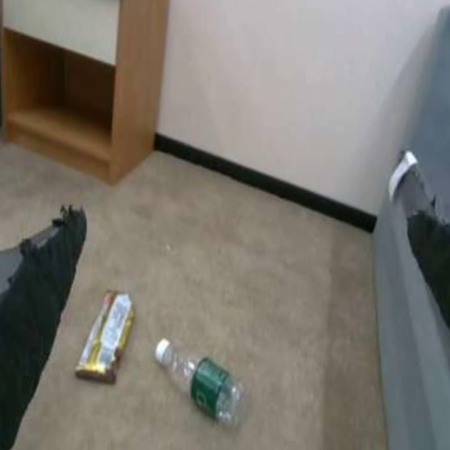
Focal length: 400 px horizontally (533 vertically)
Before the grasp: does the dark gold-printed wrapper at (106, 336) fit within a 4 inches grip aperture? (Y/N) Y
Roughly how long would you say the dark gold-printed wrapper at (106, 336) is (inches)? around 6.9 inches
